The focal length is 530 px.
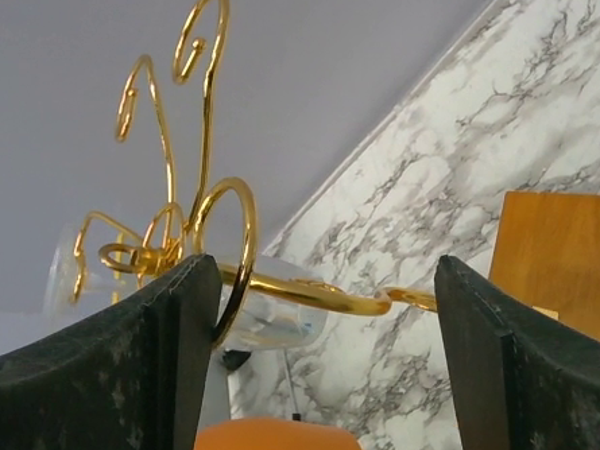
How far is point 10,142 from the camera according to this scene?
0.612 m

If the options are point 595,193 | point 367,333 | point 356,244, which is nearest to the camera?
point 595,193

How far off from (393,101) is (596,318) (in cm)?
37.8

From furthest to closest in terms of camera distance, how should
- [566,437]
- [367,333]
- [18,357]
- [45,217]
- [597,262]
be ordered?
[45,217] → [367,333] → [597,262] → [18,357] → [566,437]

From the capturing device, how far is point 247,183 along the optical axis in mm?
740

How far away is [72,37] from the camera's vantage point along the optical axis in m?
0.519

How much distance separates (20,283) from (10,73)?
0.406m

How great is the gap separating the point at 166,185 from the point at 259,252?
0.217 metres

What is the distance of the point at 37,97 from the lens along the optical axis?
0.570 metres

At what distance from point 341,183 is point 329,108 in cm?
11.4

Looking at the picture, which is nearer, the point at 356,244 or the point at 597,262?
the point at 597,262

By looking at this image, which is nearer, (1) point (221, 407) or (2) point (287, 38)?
(2) point (287, 38)

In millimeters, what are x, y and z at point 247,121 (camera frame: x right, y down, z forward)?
(-63, -126, 649)

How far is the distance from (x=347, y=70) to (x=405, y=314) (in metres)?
0.286

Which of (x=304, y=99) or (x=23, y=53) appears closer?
(x=23, y=53)

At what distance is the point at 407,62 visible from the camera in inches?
24.16

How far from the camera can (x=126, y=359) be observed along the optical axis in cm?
9.2

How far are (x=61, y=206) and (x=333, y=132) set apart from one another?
0.368 metres

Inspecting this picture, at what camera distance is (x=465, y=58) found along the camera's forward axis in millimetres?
565

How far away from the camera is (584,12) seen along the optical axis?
17.52 inches

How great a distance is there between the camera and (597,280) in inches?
14.49

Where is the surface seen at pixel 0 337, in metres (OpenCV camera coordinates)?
(-0.467, 0.175, 0.872)

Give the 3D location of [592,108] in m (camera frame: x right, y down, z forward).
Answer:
(0.246, -0.098, 0.420)
